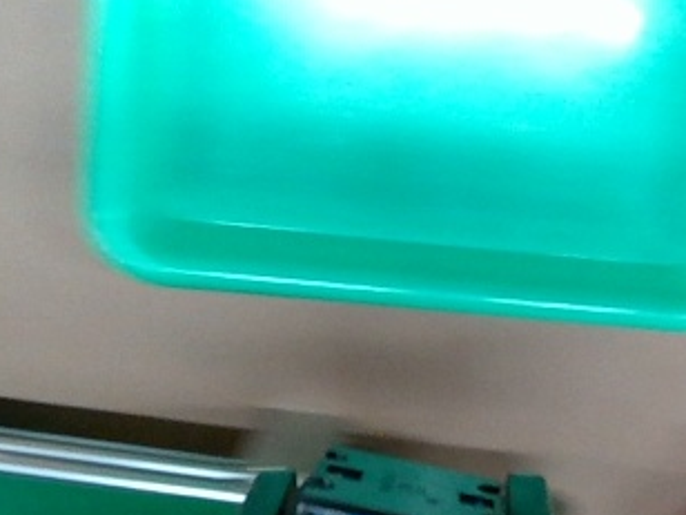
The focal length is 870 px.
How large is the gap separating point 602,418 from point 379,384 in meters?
0.09

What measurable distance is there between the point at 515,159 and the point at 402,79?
0.05 m

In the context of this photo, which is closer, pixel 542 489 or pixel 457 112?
pixel 542 489

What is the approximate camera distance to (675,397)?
0.34m

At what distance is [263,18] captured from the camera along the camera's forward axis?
1.072 feet

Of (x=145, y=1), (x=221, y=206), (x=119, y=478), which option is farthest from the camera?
(x=221, y=206)

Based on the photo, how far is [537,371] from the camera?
34.8 cm

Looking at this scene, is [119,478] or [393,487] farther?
[119,478]

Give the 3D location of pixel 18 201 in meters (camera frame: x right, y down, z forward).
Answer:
(-0.124, -0.022, 0.353)

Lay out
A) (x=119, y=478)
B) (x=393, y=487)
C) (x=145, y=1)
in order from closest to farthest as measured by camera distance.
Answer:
(x=393, y=487)
(x=119, y=478)
(x=145, y=1)

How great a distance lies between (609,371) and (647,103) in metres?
0.11

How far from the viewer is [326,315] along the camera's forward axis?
0.35 metres

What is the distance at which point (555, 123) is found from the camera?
1.062 ft

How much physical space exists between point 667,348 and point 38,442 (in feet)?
0.78

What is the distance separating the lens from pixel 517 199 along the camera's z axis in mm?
331

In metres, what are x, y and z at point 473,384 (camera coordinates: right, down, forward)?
(0.054, 0.052, 0.352)

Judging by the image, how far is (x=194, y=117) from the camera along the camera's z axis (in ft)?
1.11

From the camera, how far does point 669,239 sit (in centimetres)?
32.8

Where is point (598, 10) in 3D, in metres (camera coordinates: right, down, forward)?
(0.096, -0.094, 0.313)

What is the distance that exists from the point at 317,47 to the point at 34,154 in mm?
117

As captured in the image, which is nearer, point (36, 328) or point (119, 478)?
point (119, 478)

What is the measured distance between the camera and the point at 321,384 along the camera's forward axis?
358 mm

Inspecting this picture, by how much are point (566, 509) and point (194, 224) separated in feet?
0.64
